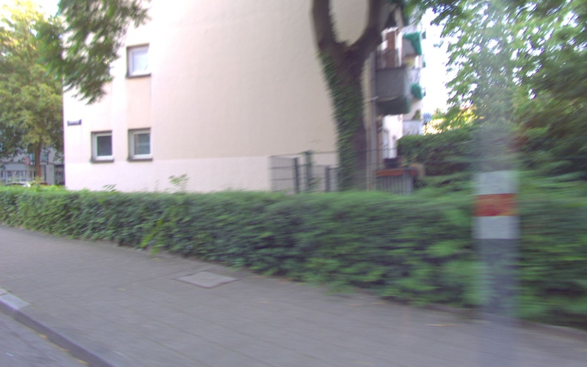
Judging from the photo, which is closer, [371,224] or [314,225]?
[371,224]

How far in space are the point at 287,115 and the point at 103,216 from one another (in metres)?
5.89

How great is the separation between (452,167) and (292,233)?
15255 mm

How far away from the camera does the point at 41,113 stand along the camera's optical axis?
2587cm

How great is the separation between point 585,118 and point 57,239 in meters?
16.0

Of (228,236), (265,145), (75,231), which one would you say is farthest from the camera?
(265,145)

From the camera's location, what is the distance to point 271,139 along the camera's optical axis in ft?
41.6

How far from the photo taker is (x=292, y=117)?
12.5 m

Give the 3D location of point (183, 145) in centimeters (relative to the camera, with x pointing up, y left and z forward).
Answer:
(120, 355, 1363)

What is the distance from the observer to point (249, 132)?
1291cm

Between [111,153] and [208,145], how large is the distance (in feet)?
12.6

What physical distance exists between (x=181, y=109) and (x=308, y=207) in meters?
9.23

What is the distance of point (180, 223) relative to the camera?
7.05 m

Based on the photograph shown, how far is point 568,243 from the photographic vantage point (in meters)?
3.68

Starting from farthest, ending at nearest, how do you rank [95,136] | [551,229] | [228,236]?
[95,136]
[228,236]
[551,229]

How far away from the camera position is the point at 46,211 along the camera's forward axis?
1082 cm

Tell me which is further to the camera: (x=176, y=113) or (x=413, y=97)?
(x=176, y=113)

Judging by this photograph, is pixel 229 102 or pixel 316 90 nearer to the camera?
pixel 316 90

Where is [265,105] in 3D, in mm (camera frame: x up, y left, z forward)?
(2280, 852, 12733)

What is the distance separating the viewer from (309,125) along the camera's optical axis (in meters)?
12.3

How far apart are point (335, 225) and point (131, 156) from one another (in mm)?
11281

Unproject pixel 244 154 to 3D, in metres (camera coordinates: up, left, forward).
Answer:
(0.85, 1.50, 12.95)

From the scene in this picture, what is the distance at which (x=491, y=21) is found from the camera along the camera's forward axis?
6.33 ft
